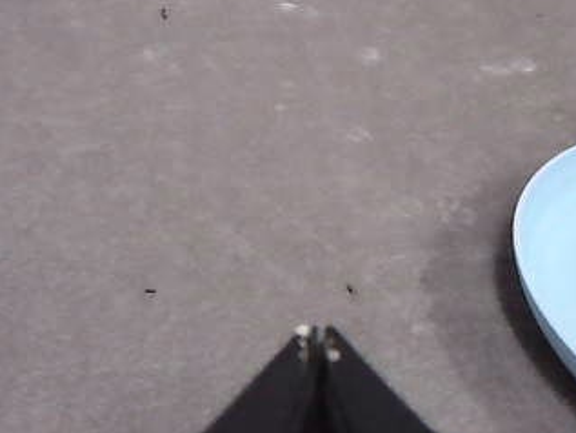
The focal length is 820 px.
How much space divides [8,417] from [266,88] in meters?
0.22

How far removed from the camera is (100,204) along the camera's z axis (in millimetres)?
339

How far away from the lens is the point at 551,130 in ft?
1.32

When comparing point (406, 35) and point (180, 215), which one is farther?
point (406, 35)

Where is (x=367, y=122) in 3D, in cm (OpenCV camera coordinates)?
(3.9, -4.6, 40.1)

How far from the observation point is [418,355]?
0.28 metres

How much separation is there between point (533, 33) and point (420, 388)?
0.30 meters

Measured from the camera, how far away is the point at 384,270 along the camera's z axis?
31.4 centimetres

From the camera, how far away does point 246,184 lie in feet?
1.16

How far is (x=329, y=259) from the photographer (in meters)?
0.32

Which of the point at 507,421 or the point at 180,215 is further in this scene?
the point at 180,215

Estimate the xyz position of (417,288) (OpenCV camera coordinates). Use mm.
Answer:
(48, 27, 306)

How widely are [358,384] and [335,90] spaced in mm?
329

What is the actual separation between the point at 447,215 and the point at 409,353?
83 mm

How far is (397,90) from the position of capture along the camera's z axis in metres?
0.43

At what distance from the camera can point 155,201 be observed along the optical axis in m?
0.34

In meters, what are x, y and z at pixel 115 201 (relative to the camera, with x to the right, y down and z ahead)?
(-0.071, -0.006, 0.342)

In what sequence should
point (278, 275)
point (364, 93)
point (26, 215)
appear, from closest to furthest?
point (278, 275) < point (26, 215) < point (364, 93)

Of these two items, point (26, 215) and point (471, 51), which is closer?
point (26, 215)

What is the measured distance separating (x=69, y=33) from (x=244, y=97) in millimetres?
119

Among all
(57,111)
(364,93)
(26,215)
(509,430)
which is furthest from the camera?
(364,93)

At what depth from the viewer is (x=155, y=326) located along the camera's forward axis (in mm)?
285

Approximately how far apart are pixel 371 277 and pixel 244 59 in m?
0.18
